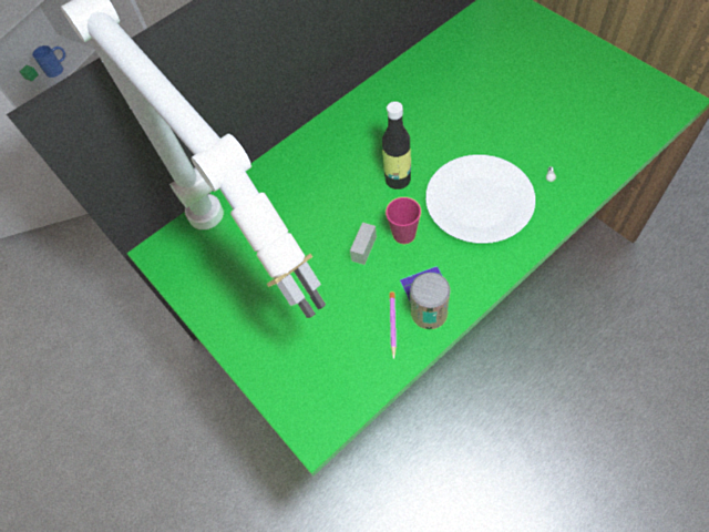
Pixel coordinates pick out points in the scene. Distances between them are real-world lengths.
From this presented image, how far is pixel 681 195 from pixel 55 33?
2.35 m

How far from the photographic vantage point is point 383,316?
4.077 ft

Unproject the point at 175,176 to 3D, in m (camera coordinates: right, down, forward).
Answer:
(-0.368, -0.183, 1.257)

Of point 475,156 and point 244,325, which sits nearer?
point 244,325

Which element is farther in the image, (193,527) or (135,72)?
(193,527)

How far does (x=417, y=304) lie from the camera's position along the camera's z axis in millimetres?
1139

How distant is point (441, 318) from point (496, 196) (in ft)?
1.12

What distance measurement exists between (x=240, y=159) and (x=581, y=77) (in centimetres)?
99.4

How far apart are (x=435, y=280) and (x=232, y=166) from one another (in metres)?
0.45

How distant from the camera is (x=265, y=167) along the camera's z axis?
4.791 feet

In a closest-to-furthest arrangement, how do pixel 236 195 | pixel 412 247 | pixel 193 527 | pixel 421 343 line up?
pixel 236 195 → pixel 421 343 → pixel 412 247 → pixel 193 527

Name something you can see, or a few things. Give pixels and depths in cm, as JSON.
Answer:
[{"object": "can", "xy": [430, 300], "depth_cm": 112.9}, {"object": "bottle", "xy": [397, 150], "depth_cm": 127.5}, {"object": "pencil", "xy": [392, 323], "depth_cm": 122.3}, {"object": "plate", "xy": [480, 198], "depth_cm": 135.7}]

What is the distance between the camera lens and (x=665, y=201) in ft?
6.75

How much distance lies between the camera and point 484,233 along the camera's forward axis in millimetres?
1305

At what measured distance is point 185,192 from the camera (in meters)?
1.28

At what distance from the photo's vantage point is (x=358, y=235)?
4.229 feet

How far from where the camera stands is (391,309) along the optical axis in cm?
123.7

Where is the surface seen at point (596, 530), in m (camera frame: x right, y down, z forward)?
(0.629, 0.687, 1.589)
